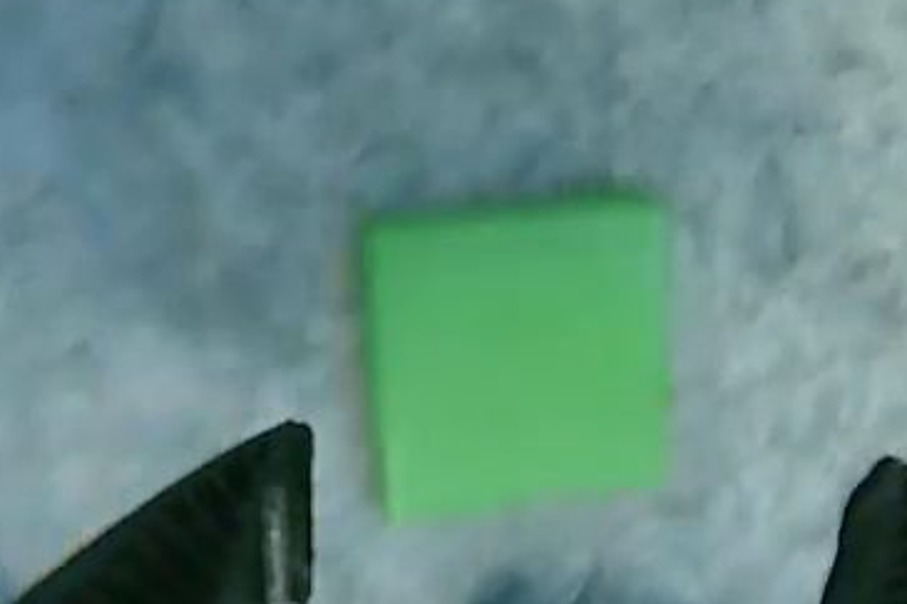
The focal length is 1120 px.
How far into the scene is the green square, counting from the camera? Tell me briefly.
Estimated at 13 cm.
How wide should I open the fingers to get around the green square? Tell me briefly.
4 cm
